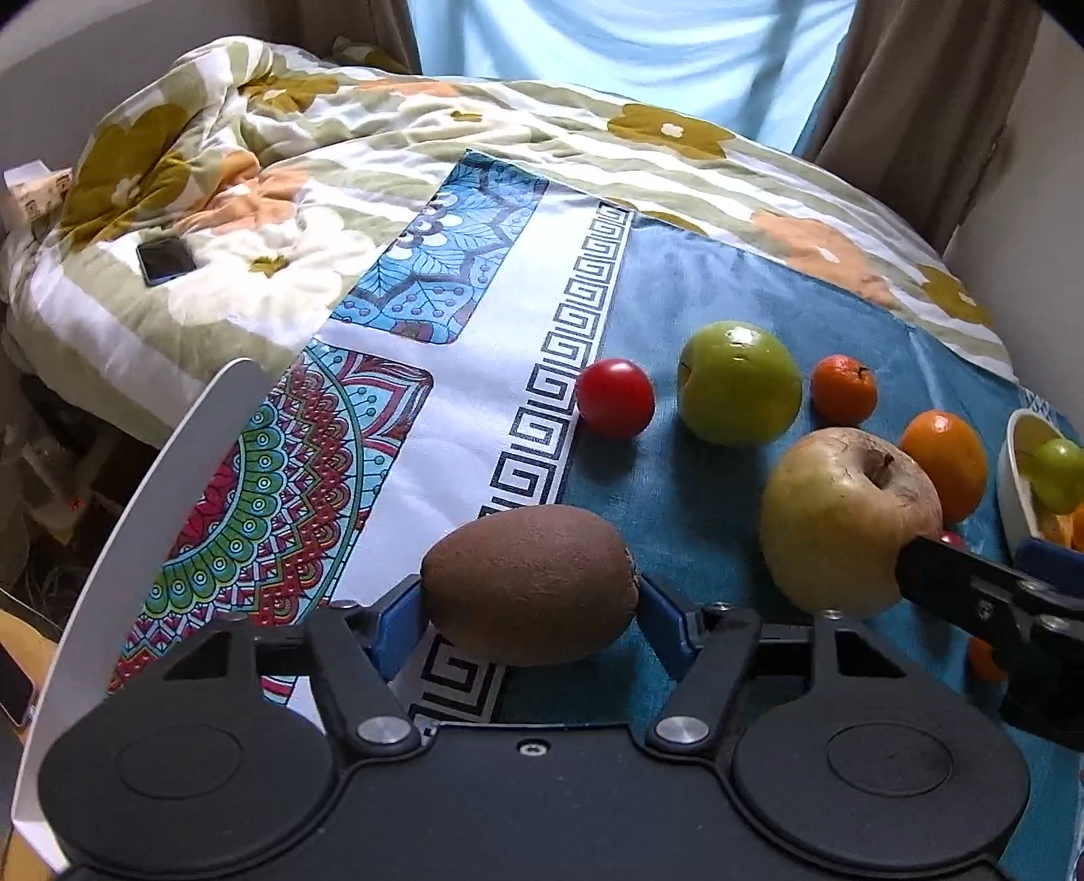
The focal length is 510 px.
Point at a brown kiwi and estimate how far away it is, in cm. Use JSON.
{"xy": [532, 585], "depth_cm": 12.6}
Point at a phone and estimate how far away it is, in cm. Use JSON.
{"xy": [163, 258], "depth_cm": 52.9}
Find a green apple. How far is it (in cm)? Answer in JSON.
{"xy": [739, 380], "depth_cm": 18.2}
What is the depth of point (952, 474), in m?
0.180
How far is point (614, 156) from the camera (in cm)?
79.6
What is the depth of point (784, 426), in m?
0.191
